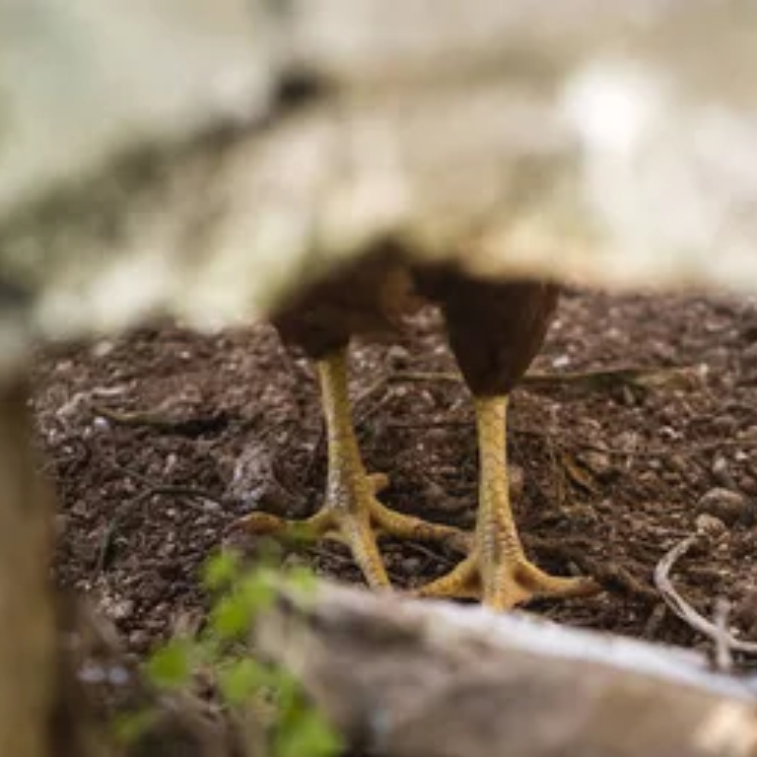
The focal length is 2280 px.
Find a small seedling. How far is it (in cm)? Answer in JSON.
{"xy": [252, 681], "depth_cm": 74.9}
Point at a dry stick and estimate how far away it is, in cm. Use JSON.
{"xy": [699, 616], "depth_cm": 101.3}
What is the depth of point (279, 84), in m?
0.64
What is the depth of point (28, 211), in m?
0.64
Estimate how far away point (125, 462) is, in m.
1.19
